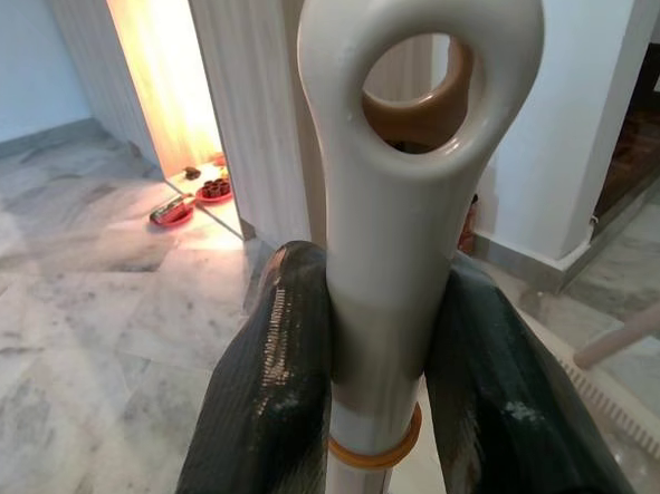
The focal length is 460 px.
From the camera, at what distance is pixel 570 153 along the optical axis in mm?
963

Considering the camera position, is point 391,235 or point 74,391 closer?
point 391,235

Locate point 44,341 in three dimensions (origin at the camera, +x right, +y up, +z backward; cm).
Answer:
(-72.2, -24.0, -117.2)

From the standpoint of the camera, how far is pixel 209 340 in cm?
112.1

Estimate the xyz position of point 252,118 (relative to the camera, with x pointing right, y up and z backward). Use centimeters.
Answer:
(-18.0, 30.2, -107.3)

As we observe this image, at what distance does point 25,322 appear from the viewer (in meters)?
1.237

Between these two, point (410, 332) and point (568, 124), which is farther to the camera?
point (568, 124)

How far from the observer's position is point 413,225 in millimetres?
64

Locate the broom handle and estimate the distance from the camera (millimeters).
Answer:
(411, 142), 64 millimeters

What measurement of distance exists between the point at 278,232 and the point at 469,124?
1.194 m

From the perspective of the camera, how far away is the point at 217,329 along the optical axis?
1.151m

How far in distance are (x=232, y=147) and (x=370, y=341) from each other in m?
1.217

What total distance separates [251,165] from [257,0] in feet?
1.384

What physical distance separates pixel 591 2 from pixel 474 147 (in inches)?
39.07

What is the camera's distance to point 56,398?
1.026 metres

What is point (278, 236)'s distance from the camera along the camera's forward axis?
1.258 metres

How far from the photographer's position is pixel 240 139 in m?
1.176
